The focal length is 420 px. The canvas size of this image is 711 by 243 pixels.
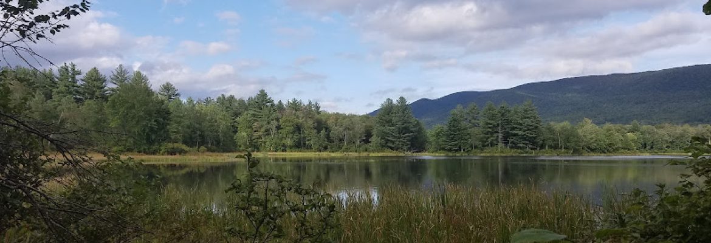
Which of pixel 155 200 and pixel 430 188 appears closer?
pixel 155 200

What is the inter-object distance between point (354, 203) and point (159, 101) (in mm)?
53196

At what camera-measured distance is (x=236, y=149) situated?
74.9 metres

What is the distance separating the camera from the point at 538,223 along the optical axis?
24.5 ft

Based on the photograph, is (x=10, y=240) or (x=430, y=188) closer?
(x=10, y=240)

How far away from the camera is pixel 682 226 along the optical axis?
2.44 m

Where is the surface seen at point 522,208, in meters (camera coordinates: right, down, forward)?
(3.40, 1.77, 8.59)

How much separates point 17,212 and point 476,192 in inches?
359

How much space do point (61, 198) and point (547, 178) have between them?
24.1m

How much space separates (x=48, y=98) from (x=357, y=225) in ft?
230

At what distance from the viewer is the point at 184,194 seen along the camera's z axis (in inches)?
440

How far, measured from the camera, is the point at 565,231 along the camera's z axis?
758cm

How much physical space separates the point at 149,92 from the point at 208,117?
15.8 metres

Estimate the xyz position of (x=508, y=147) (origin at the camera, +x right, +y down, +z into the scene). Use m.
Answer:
(27.75, 4.80, 76.94)

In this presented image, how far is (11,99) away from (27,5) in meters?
2.23

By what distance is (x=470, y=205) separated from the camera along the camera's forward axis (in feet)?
28.5

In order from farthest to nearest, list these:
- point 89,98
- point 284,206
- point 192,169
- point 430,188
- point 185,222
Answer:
point 89,98
point 192,169
point 430,188
point 185,222
point 284,206

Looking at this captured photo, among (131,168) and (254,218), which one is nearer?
(254,218)

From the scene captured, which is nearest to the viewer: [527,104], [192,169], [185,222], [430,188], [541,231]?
[541,231]

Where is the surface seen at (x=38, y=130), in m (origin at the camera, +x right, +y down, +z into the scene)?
(-2.13, 0.06, 2.84)

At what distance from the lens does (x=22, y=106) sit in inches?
171

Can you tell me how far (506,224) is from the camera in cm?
698

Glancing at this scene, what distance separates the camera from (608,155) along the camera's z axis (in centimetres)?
7162
